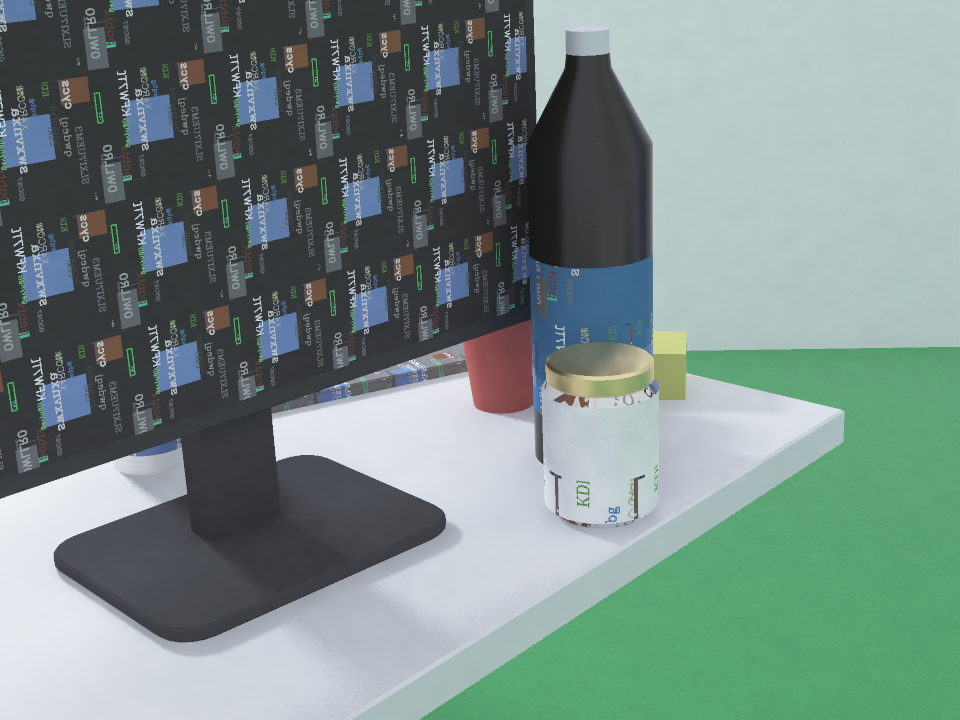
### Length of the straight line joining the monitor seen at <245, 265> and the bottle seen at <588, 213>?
Around 236 millimeters, point to point.

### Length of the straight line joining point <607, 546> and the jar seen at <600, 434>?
Around 73 millimeters, point to point.

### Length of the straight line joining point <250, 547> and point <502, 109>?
Around 352 millimeters, point to point.

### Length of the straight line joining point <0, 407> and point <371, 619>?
Around 246 millimeters, point to point.

